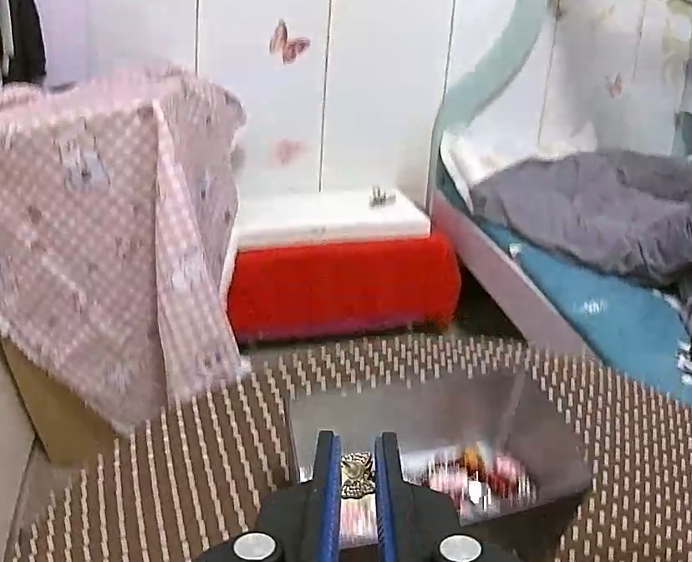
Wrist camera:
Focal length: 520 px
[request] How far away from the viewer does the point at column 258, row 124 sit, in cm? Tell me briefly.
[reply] I'd estimate 154 cm.
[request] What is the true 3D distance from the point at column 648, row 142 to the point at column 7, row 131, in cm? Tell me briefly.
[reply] Around 215 cm, point to point.
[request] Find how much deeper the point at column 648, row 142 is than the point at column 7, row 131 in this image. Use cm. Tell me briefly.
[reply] I'd say 109 cm.
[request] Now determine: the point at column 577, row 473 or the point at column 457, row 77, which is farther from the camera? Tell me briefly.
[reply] the point at column 457, row 77
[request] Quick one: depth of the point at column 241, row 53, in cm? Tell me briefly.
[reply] Roughly 142 cm from the viewpoint.
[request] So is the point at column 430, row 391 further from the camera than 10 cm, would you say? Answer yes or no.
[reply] yes
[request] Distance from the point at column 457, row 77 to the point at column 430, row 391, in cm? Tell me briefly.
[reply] Around 153 cm, point to point.
